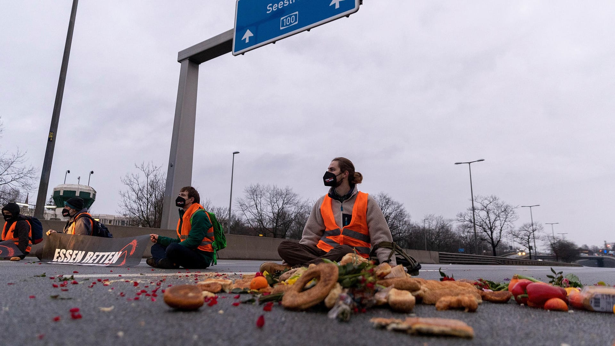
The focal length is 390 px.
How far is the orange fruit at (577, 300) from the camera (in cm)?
260.0
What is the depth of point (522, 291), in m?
2.846
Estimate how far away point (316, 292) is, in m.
1.982
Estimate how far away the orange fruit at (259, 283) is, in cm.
280.1
